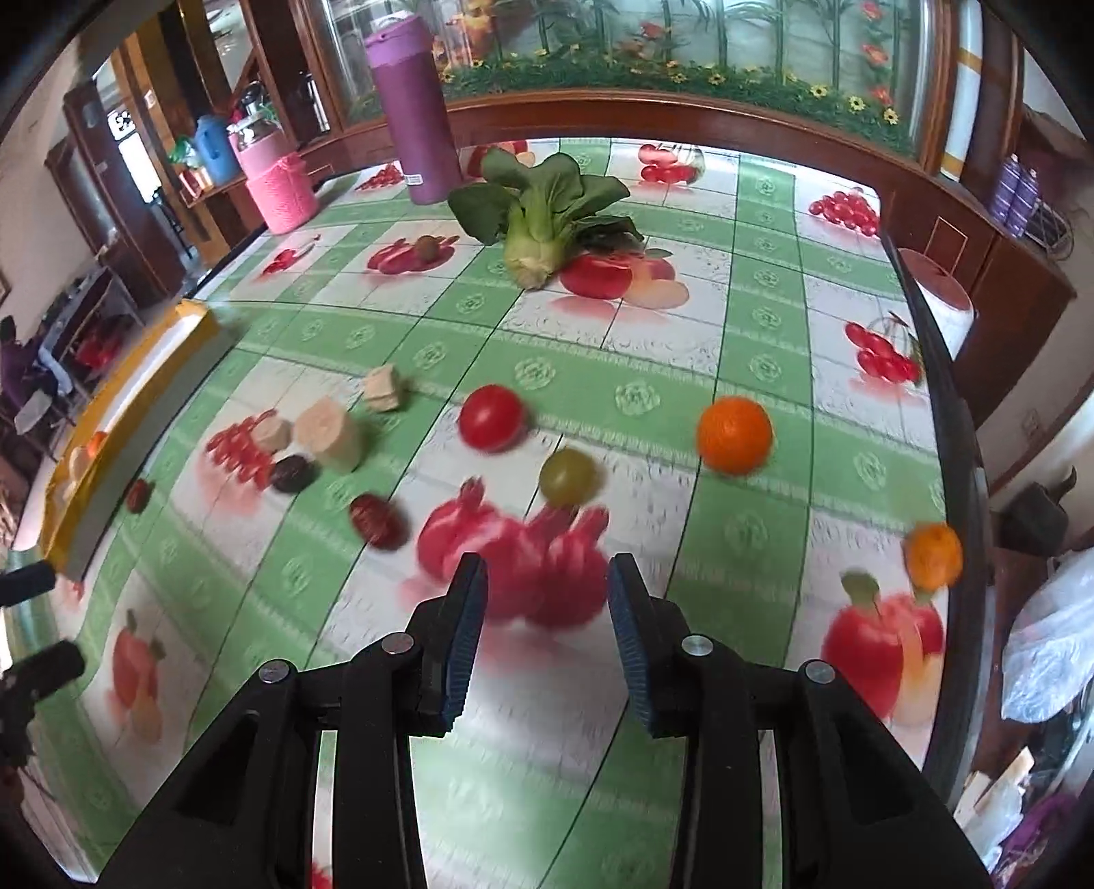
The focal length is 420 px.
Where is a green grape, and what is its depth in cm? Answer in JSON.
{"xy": [566, 474], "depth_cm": 17.1}
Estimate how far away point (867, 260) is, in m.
0.255
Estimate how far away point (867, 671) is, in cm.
12.3
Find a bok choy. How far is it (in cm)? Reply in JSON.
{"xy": [541, 219], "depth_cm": 25.1}
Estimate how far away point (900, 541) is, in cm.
14.9
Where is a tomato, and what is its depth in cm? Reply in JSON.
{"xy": [491, 418], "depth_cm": 18.7}
